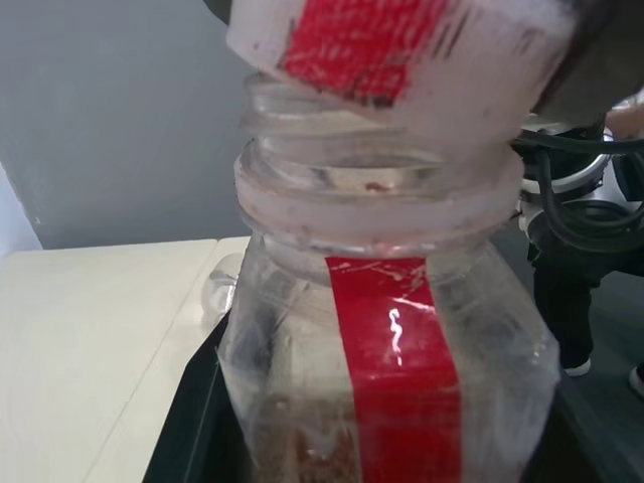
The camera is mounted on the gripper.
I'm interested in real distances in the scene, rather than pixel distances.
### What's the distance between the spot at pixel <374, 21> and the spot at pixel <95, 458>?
0.376 metres

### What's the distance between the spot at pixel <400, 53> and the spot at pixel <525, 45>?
0.032 metres

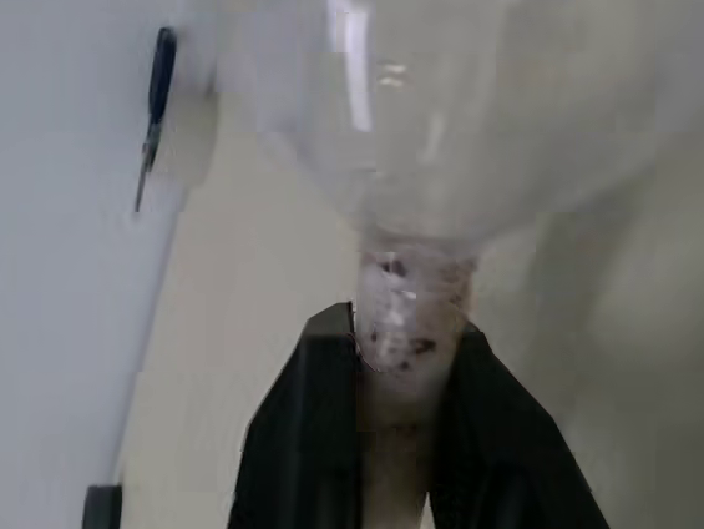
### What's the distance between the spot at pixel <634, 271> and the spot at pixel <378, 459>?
0.064 metres

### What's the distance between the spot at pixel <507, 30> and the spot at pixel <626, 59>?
0.031 metres

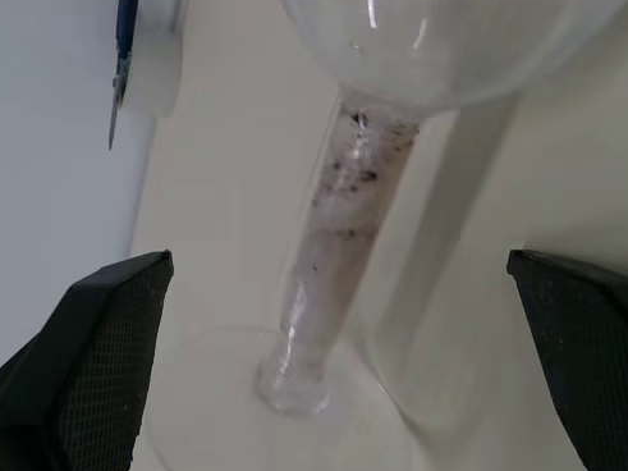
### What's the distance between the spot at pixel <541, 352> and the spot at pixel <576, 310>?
0.014 metres

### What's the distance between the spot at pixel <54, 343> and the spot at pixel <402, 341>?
0.105 metres

